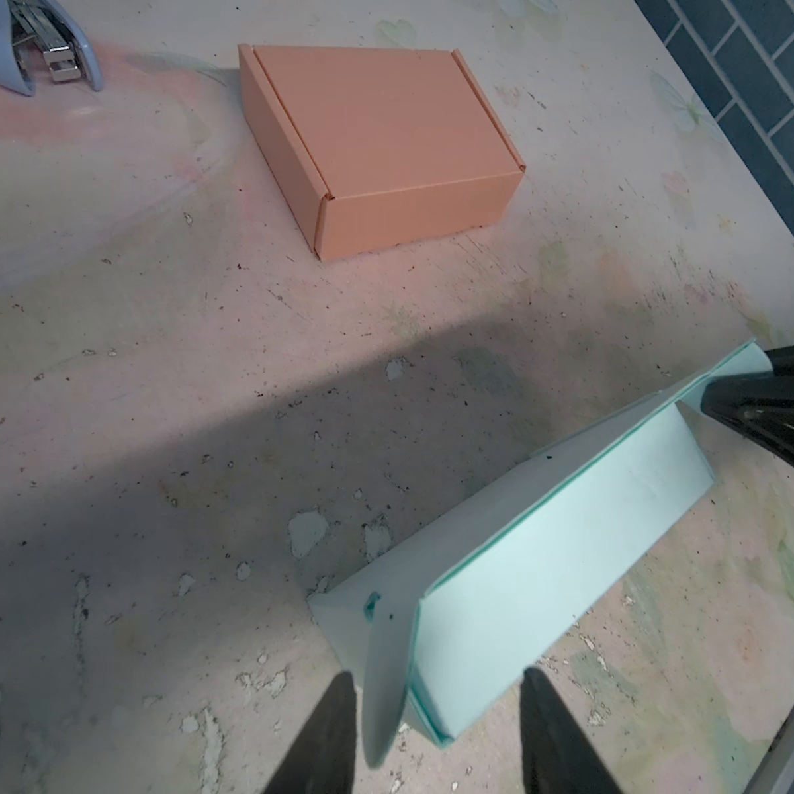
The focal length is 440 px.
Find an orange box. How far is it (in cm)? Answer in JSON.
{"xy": [384, 141], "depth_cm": 26.3}
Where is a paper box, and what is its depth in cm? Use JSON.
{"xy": [450, 613], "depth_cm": 12.3}
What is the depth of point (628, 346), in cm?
35.2
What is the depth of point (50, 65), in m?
0.235
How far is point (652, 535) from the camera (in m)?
0.167
